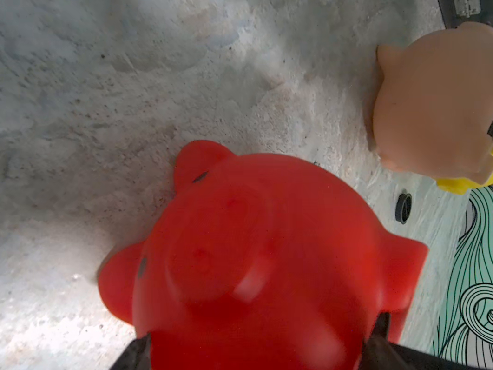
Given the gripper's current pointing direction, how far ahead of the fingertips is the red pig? About 0.5 cm.
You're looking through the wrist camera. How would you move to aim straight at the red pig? 0.3 cm to the right and 2.2 cm up.
